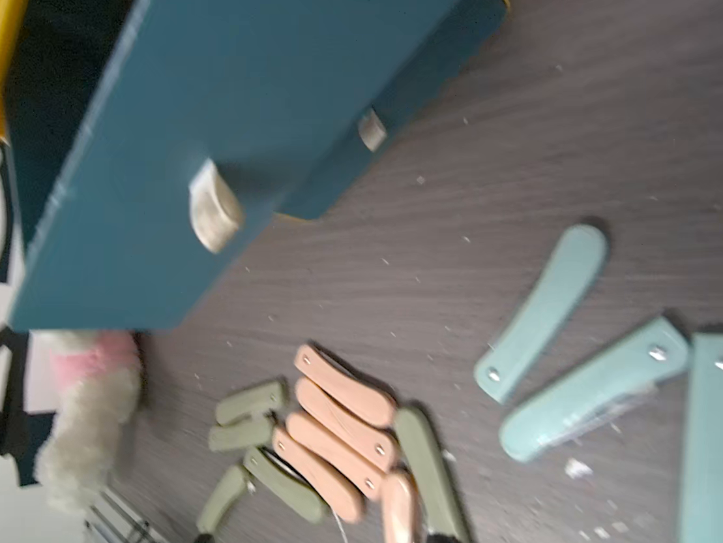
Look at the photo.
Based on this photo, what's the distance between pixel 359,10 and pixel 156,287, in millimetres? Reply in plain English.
The estimated distance from pixel 156,287 to pixel 359,10 is 119 mm.
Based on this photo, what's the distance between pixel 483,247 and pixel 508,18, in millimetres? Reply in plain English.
The estimated distance from pixel 508,18 to pixel 483,247 is 126 mm.
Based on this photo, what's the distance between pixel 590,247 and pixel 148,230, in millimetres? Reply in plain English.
The estimated distance from pixel 148,230 to pixel 590,247 is 203 mm.
